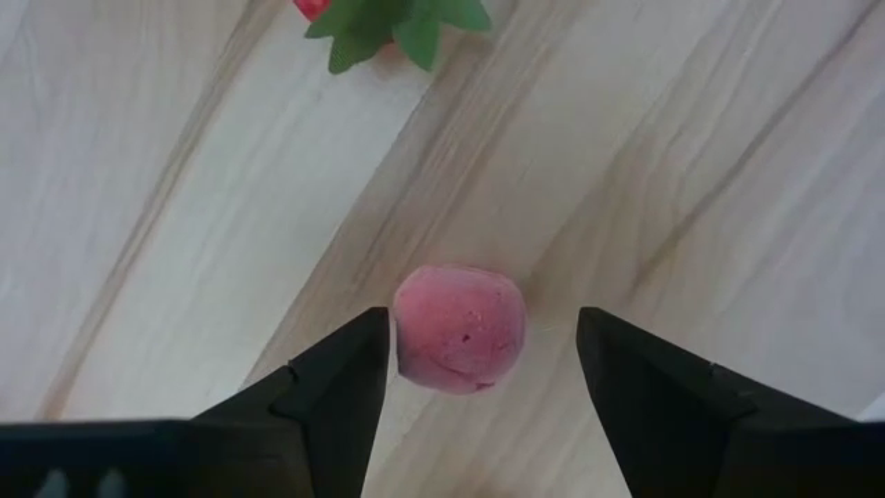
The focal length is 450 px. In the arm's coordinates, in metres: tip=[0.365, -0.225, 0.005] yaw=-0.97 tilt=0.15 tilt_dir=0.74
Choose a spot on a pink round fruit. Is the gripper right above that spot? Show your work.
Pink round fruit: at (459, 329)
Spot straight below the gripper: (487, 331)
Gap right in the picture ≈ -0.007 m
Gap up in the picture ≈ 0.004 m
Picture right, in the arm's axes = (cos(yaw), sin(yaw)) = (cos(-0.97), sin(-0.97)) = (0.565, -0.825)
Picture up, in the arm's axes = (-sin(yaw), cos(yaw)) = (0.825, 0.565)
Move = gap right × picture right + gap up × picture up = -0.007 × (0.565, -0.825) + 0.004 × (0.825, 0.565) = (-0.001, 0.008) m
New position = tip + move = (0.365, -0.225) + (-0.001, 0.008) = (0.364, -0.217) m
Length of the move = √((-0.001)² + 0.008²) = 0.008 m
Lined up (within 0.02 m)? 0.008 < 0.02, so yes
